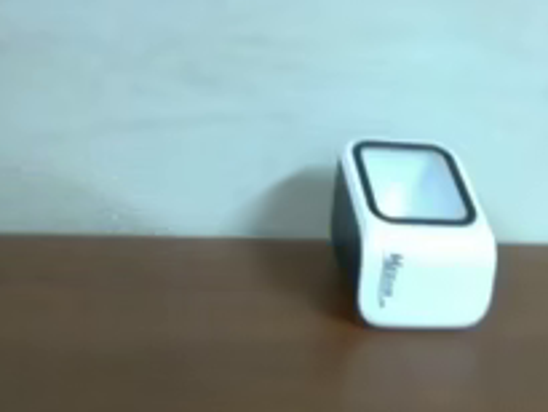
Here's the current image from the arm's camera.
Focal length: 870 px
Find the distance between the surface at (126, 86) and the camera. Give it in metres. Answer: The camera is 0.603 metres from the surface at (126, 86).
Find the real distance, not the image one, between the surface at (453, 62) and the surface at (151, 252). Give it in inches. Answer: I get 10.2 inches.
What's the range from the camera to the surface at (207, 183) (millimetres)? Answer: 639 millimetres or so.
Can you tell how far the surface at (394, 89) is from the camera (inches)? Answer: Somewhere near 25.2 inches.
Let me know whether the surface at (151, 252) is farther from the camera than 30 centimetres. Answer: Yes
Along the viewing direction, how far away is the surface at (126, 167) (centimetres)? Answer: Its depth is about 62.4 centimetres.
